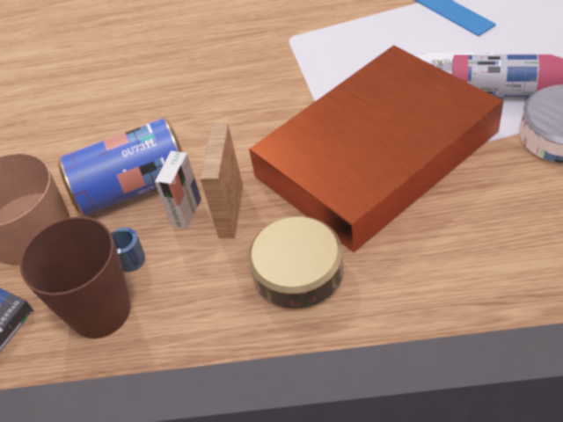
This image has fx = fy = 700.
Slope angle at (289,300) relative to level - 90 degrees
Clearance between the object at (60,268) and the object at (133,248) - 0.01 meters
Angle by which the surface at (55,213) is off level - 87 degrees
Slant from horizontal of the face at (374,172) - 0 degrees
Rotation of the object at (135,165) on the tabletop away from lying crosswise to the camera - 23 degrees
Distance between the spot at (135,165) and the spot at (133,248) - 0.09 meters
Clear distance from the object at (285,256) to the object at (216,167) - 0.03 meters
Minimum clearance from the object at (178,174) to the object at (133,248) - 0.04 meters
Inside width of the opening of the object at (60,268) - 0.08 meters
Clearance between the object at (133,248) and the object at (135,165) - 0.05 meters
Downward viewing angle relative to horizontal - 50 degrees
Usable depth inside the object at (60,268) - 0.09 meters
